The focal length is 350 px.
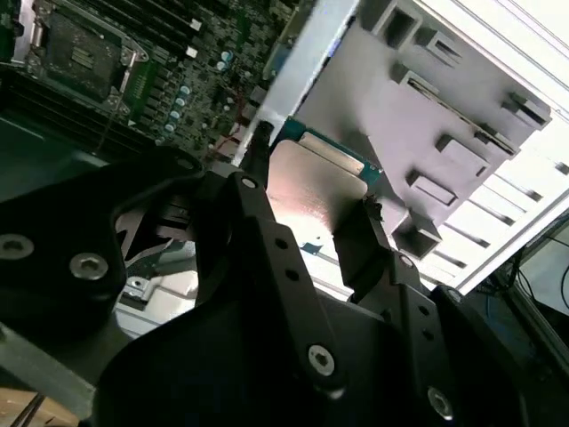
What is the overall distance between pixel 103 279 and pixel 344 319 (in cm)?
5.2

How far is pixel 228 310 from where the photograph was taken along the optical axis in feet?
0.242

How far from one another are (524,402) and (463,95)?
328 millimetres

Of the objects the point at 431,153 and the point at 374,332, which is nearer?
the point at 374,332

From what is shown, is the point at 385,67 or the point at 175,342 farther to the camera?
the point at 385,67

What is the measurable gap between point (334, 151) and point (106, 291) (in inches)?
3.90

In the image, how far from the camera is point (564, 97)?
345 mm

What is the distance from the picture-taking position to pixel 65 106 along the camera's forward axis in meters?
0.335

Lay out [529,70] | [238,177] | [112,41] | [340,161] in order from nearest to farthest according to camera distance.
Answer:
[238,177] → [340,161] → [112,41] → [529,70]

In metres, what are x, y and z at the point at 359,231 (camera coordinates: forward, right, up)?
(0.140, 0.030, -0.008)

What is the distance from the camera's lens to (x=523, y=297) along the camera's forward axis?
114.7cm

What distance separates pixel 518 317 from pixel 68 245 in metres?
1.337

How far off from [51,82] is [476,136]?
416 millimetres

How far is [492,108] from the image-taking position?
345 millimetres

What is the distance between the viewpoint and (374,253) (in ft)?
0.416

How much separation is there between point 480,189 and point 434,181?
6.2 cm

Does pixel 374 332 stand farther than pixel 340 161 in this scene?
No

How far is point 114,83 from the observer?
32.4 centimetres

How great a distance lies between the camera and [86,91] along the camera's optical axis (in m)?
0.328

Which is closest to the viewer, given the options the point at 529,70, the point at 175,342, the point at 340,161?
the point at 175,342

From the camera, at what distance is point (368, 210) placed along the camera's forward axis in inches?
5.62

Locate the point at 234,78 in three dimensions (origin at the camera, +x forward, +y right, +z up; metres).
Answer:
(0.320, -0.044, 0.121)

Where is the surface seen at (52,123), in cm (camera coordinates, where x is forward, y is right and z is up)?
(34.4, -22.7, 8.7)
